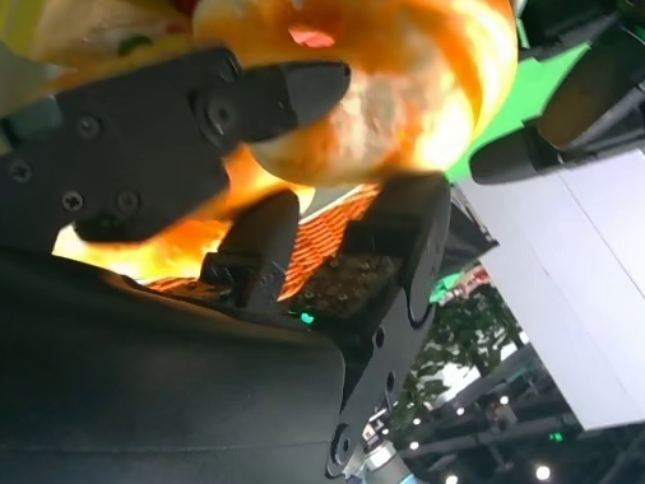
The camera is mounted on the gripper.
(1) Give me the range from the camera to point column 386, row 470. Tell me briefly.
Solution: 114.2 cm, roughly.
(2) Tell me the distance from the camera to point column 162, row 410. Tell me briefly.
Solution: It's roughly 5.6 cm from the lens.
(3) Where along the depth axis is point column 637, row 358, counting from the camera? Tell me briefly.
Solution: That's 227.0 cm.
(4) For the log: distance between point column 637, row 358 and point column 386, row 470? Tell me briefly.
Solution: Around 175.3 cm, point to point.
(5) How far back from the lens is point column 479, row 368? Tell me briefly.
Solution: Roughly 460.7 cm from the viewpoint.
(6) Depth comparison between point column 213, row 175 and point column 637, row 180: which is farther? Tell me briefly.
Solution: I think point column 637, row 180.
(7) Where along the depth axis is point column 115, row 185, counting from the camera? Tell me briefly.
Solution: Close to 7.5 cm.
